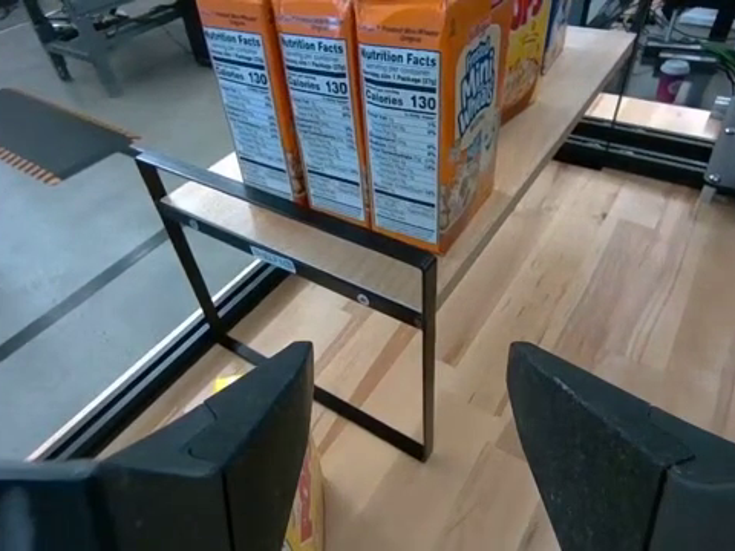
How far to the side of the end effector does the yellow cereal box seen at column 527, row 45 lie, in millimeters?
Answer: Roughly 94 mm right.
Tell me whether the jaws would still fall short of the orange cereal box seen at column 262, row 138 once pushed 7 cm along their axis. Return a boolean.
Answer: True
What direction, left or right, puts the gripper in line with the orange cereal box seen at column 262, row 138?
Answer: Left, no doubt.
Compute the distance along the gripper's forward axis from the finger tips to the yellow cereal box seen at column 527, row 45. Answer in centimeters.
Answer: Approximately 27.1 cm.
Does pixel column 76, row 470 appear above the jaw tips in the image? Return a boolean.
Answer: False.
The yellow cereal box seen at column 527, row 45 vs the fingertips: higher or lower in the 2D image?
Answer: The yellow cereal box seen at column 527, row 45 is higher in the 2D image.
